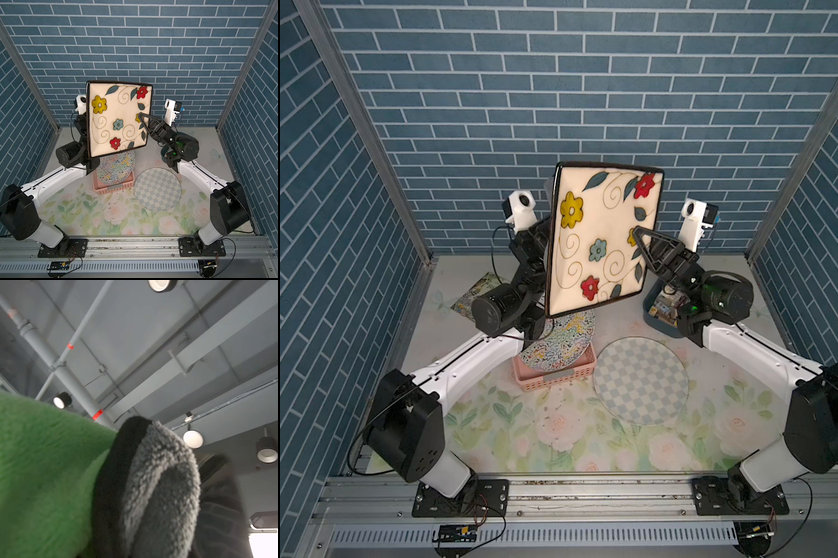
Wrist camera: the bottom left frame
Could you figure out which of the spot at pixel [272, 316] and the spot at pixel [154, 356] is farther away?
spot at pixel [154, 356]
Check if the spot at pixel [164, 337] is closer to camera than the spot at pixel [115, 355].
yes
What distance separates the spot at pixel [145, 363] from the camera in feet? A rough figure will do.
8
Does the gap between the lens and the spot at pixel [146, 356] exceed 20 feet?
no
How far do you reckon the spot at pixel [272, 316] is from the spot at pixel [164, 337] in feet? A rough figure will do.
4
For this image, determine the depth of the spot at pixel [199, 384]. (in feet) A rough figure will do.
7
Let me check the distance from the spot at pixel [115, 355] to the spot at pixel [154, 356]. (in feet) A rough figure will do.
2
